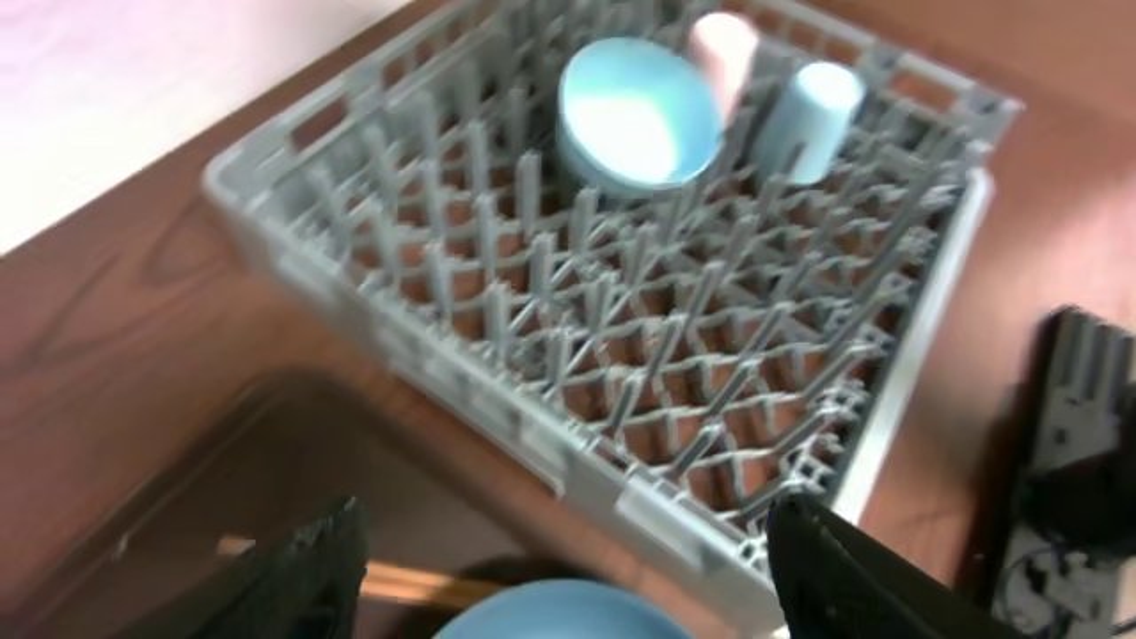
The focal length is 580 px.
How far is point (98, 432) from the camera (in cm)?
39.3
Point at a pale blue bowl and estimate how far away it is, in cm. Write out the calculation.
Position in the image: (634, 116)
Endpoints: (558, 117), (721, 117)
Apparent span = 721 - 558 = 163 px
Real span ≈ 11.9 cm
Depth = focal length · real span / apparent span = 580 · 11.9 / 163 = 42.3 cm
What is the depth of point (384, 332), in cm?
37.7
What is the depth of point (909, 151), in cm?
56.7
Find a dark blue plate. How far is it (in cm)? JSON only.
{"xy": [560, 611], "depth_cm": 33.1}
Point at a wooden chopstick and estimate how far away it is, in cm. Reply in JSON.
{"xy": [418, 577], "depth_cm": 35.8}
